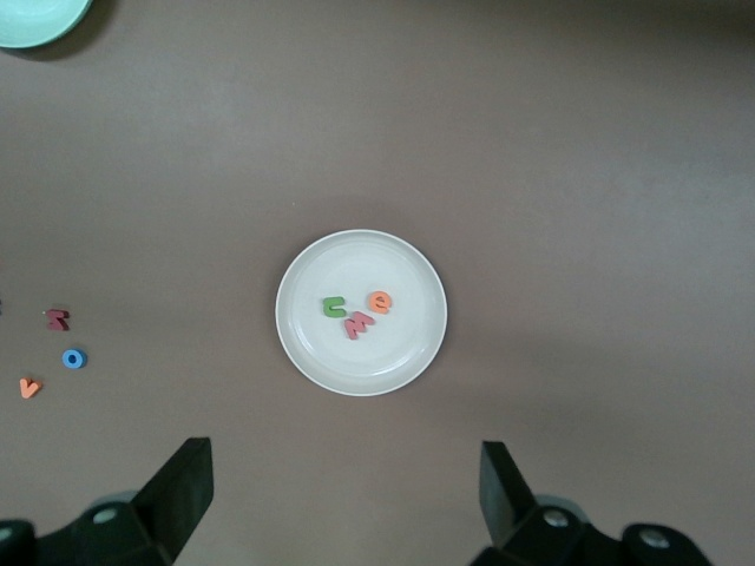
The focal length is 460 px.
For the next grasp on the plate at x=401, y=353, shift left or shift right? Right
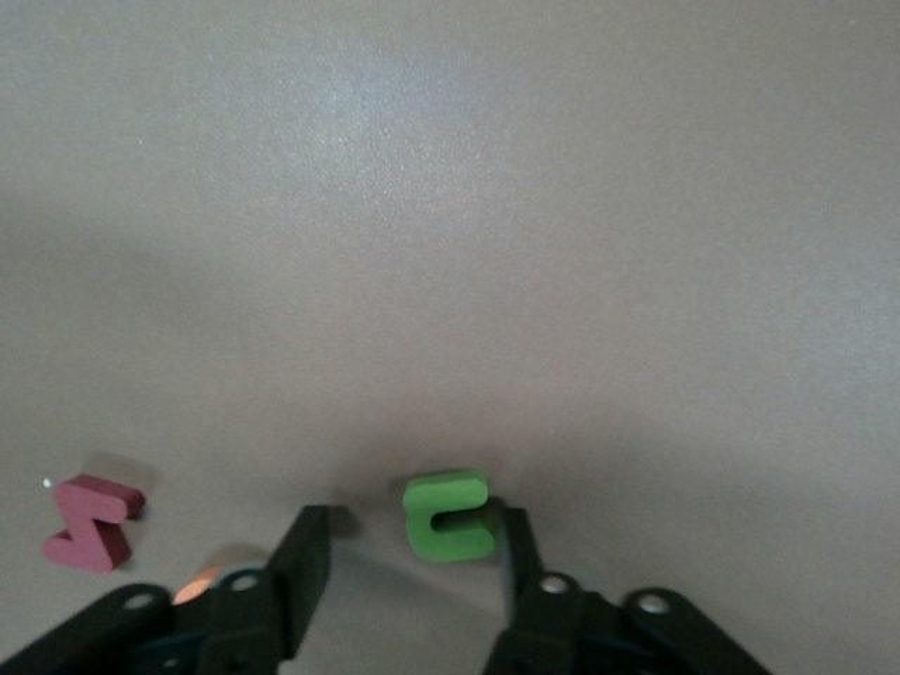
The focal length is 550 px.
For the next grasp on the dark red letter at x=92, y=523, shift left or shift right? Left
